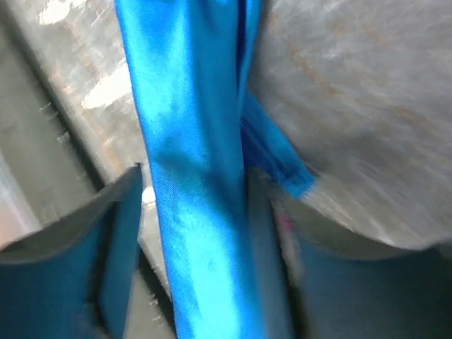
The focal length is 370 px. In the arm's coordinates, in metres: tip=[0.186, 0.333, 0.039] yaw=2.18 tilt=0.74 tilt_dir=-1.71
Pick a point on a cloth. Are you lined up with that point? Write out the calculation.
Cloth: pixel (189, 30)
Spot straight below the gripper: (194, 176)
Offset right in the picture ≈ -0.004 m
Offset up in the picture ≈ 0.058 m
Picture right, in the arm's axes = (cos(yaw), sin(yaw)) = (cos(2.18), sin(2.18)) = (-0.572, 0.820)
Picture up, in the arm's axes = (-sin(yaw), cos(yaw)) = (-0.820, -0.572)
Move = offset right * picture right + offset up * picture up = -0.004 * (-0.572, 0.820) + 0.058 * (-0.820, -0.572) = (-0.045, -0.036) m
Target = tip + move = (0.186, 0.333) + (-0.045, -0.036) = (0.141, 0.297) m
Length of the move = sqrt((-0.045)^2 + (-0.036)^2) = 0.058 m
Lined up (within 0.02 m)? 0.058 >= 0.02, so no
